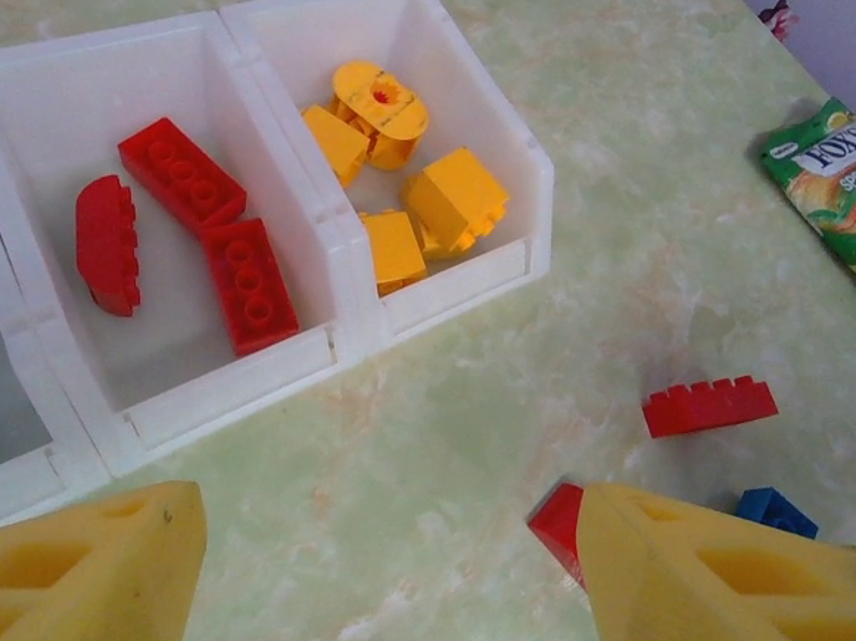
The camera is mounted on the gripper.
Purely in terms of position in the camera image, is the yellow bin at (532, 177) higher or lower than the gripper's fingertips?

higher

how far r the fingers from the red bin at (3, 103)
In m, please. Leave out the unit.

0.260

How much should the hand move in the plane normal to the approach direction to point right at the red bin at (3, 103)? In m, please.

0.174 to the left, then 0.022 up

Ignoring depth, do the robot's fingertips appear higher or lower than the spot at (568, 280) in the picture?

lower

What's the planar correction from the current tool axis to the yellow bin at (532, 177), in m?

0.071 to the right, then 0.020 down

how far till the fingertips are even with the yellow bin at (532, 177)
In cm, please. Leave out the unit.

22.1

